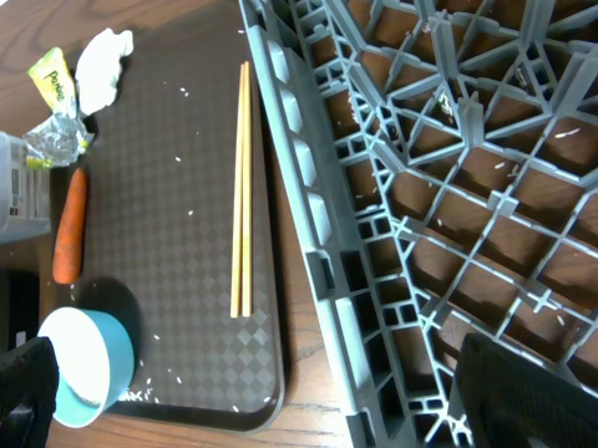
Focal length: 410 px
[INFO] estimated depth of point (242, 23): 39.1cm
[INFO] estimated depth of point (268, 428): 35.4cm
[INFO] estimated depth of point (247, 233): 37.0cm
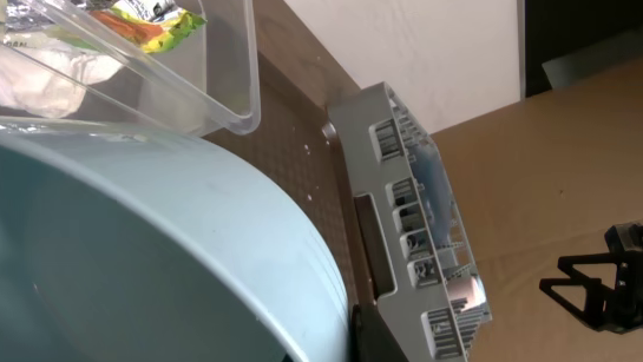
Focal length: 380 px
[INFO] estimated depth of point (143, 300): 12.2cm
[INFO] estimated depth of point (612, 5): 85.3cm
[INFO] estimated depth of point (520, 349): 95.4cm
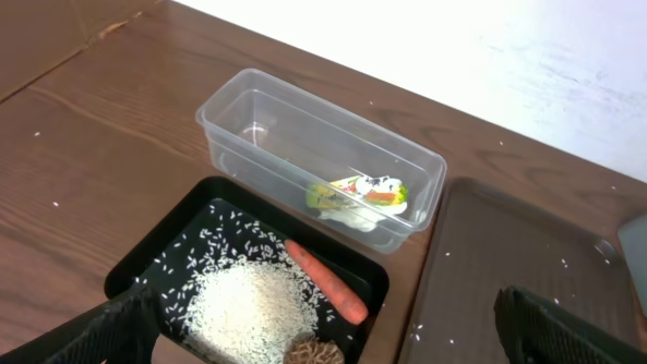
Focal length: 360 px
[INFO] estimated depth of point (436, 97): 70.0cm
[INFO] estimated depth of point (498, 159): 63.7cm
[INFO] estimated depth of point (428, 235): 51.2cm
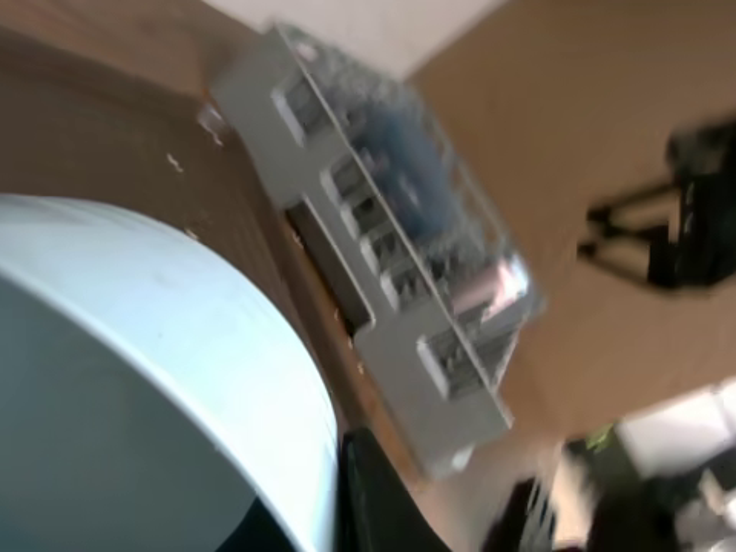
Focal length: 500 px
[INFO] estimated depth of point (266, 120): 50.0cm
[INFO] estimated depth of point (40, 124): 31.0cm
[INFO] estimated depth of point (557, 226): 99.0cm
